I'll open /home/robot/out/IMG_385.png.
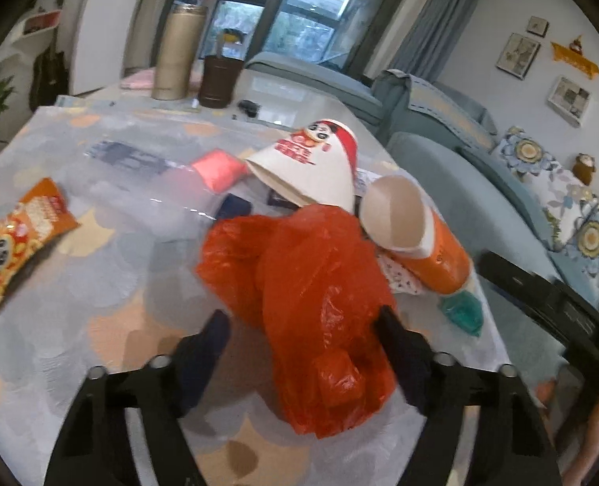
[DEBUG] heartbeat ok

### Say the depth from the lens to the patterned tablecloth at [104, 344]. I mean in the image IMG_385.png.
Around 9.0cm

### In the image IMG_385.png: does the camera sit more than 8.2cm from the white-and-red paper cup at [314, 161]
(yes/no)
Yes

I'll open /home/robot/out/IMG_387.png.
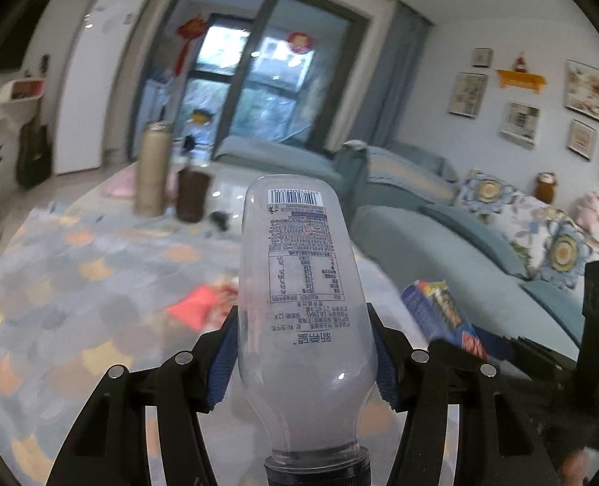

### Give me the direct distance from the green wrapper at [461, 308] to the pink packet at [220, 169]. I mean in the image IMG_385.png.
Around 25.2cm

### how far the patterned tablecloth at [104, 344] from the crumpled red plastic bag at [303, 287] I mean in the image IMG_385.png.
Around 11.1cm

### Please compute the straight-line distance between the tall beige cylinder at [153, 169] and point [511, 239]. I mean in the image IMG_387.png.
Around 132.1cm

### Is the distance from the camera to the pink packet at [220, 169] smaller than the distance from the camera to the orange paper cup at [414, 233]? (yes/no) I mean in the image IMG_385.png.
No

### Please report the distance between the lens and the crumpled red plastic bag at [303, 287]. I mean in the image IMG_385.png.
Around 9.0cm

